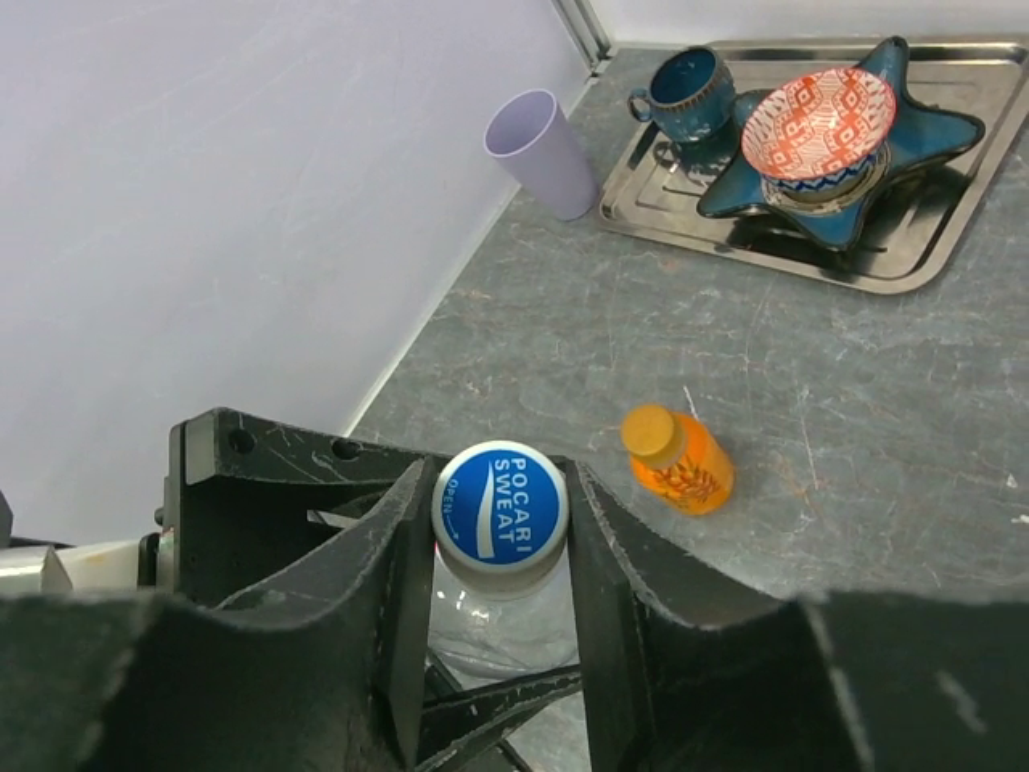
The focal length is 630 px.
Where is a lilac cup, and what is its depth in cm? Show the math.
Pixel: (531, 140)
Edge pixels: (504, 107), (596, 199)
Span in the image = √((596 − 504)² + (199 − 107)²) = 130 px
Real span ≈ 14.1 cm
Distance from the camera = focal length × real span ÷ span in the image = 630 × 14.1 ÷ 130 = 68.3 cm
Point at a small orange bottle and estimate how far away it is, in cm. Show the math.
Pixel: (677, 459)
Edge pixels: (647, 487), (705, 429)
Span in the image = √((705 − 647)² + (487 − 429)²) = 82 px
Real span ≈ 5.9 cm
Distance from the camera = focal length × real span ÷ span in the image = 630 × 5.9 ÷ 82 = 45.3 cm
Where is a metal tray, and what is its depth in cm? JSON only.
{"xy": [917, 225], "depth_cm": 50.8}
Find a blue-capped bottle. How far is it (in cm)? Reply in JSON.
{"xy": [502, 623], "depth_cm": 16.5}
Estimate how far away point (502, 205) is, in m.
0.809
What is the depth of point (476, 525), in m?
0.131
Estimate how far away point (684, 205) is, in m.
0.645
